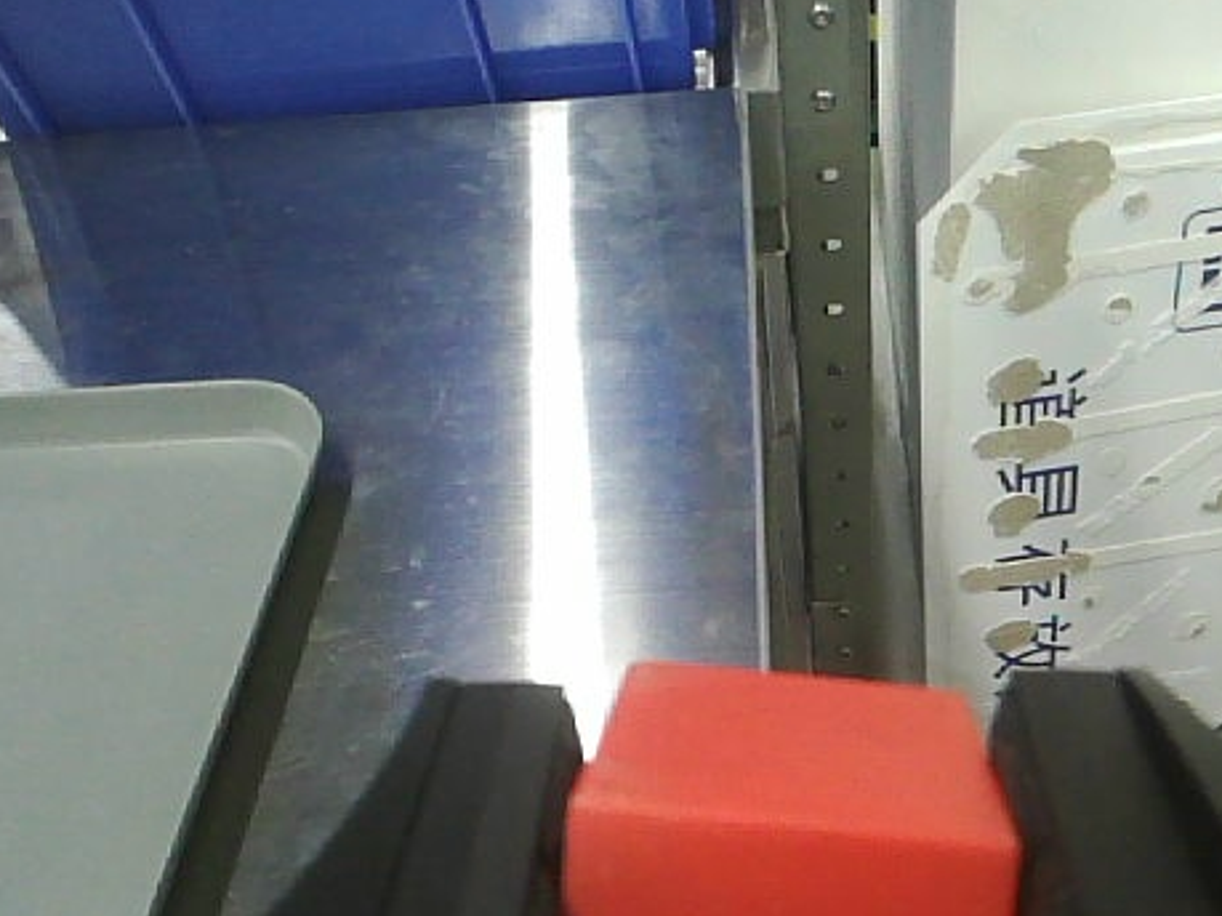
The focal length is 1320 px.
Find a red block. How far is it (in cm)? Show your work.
Pixel: (794, 850)
Opposite edges: (565, 877), (1015, 877)
Apparent size = 1015 - 565 = 450 px
Actual size ≈ 3.2 cm
Depth = focal length * actual size / apparent size = 1320 * 3.2 / 450 = 9.4 cm
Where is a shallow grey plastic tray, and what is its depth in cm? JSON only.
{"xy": [113, 525], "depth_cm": 38.3}
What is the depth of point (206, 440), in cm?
40.7
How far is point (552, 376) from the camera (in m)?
0.430
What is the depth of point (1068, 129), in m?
0.815
